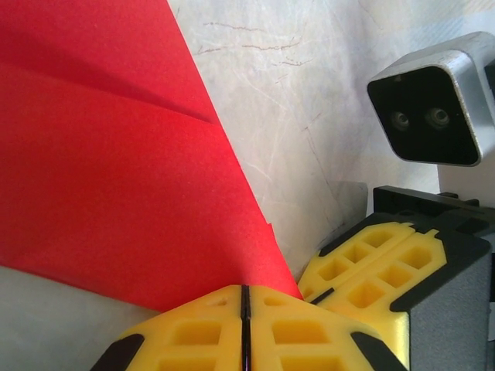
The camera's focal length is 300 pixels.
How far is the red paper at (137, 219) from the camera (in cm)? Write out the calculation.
Real span ~ 4.6 cm
Edge pixels: (116, 297), (168, 110)
Span in the image = sqrt((168 - 116)**2 + (297 - 110)**2) = 194 px
Depth = focal length * real span / span in the image = 300 * 4.6 / 194 = 7.1 cm
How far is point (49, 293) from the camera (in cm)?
6.2
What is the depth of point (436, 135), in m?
0.12
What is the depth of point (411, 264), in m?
0.11
